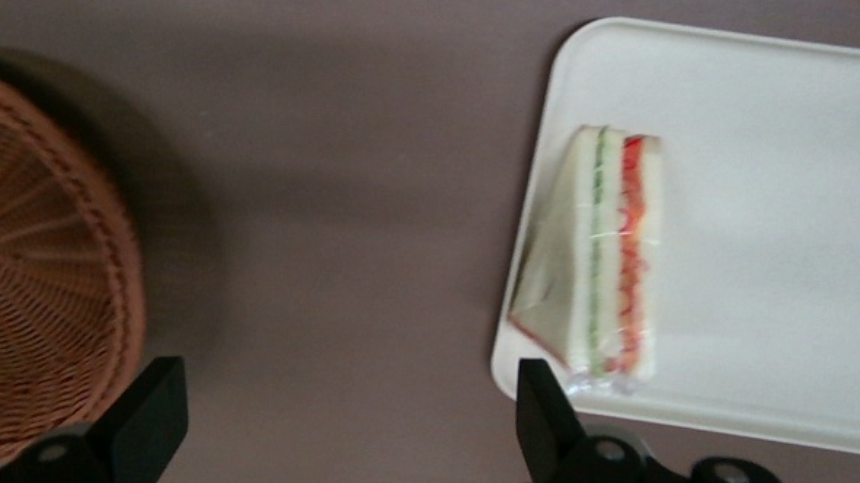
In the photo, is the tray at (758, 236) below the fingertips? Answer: No
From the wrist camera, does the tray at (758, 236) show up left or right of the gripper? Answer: Right
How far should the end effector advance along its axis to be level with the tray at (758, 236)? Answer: 19.3 cm
